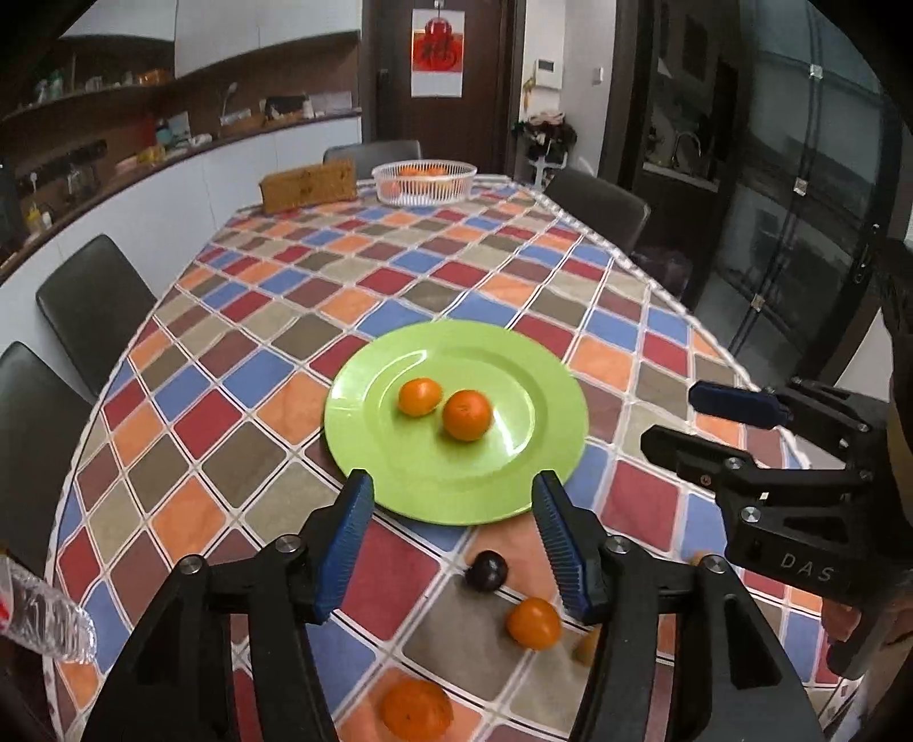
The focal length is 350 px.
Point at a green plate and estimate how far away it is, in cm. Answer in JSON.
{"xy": [432, 478], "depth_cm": 25.3}
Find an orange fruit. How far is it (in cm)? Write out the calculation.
Location: (467, 410)
Opposite edges: (467, 390), (467, 441)
Size in the image = 441 - 390 = 51 px
Real size: about 4.0 cm
Distance = focal length * real size / size in the image = 350 * 4.0 / 51 = 27.5 cm
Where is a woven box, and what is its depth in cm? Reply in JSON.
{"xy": [315, 184], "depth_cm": 73.1}
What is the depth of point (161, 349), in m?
0.37
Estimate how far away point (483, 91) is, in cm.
169.5
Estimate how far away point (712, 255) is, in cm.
108.3
